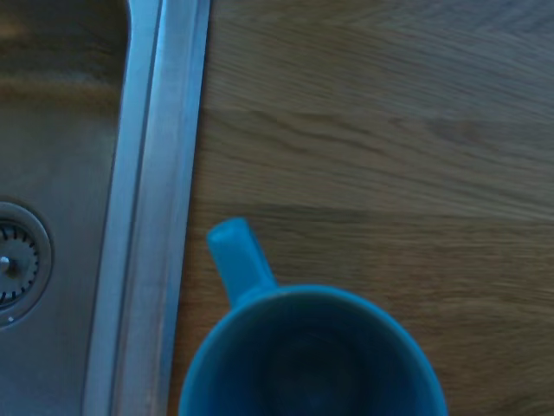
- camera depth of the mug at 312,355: 248 millimetres
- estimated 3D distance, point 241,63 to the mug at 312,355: 158 millimetres
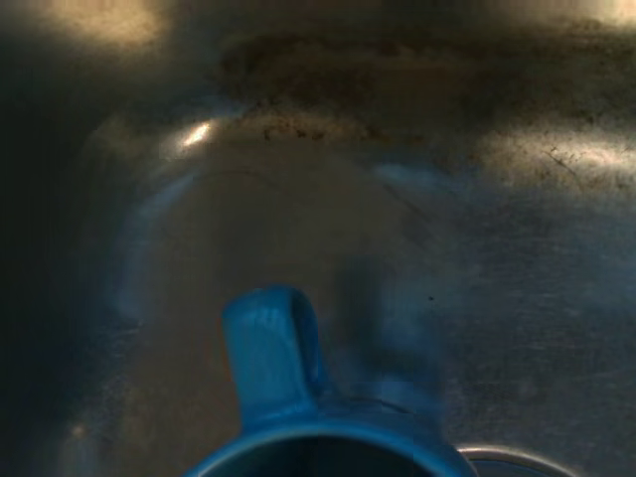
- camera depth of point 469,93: 188 millimetres
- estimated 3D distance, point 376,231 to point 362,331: 34 millimetres
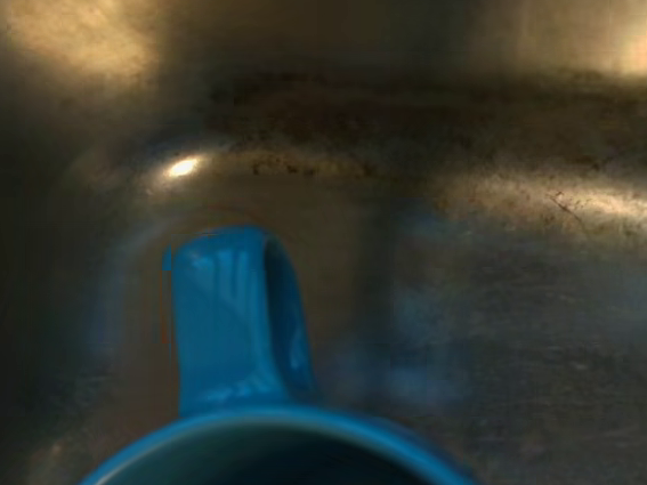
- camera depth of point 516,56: 184 millimetres
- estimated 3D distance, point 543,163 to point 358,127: 56 millimetres
